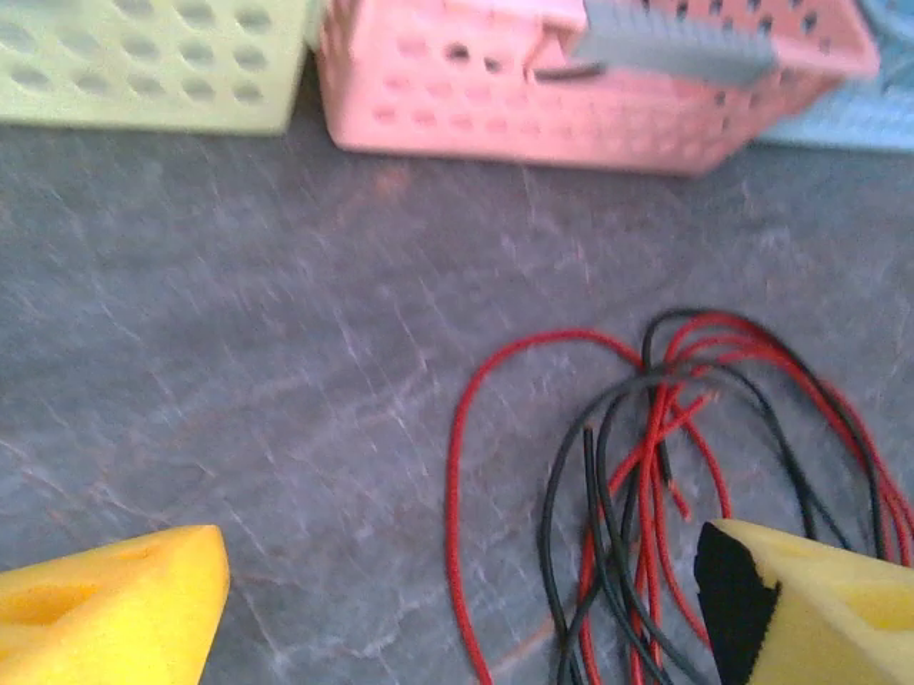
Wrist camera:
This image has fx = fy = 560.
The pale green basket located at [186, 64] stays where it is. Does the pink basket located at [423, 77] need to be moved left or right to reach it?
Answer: left
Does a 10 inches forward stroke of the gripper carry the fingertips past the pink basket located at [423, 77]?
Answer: yes
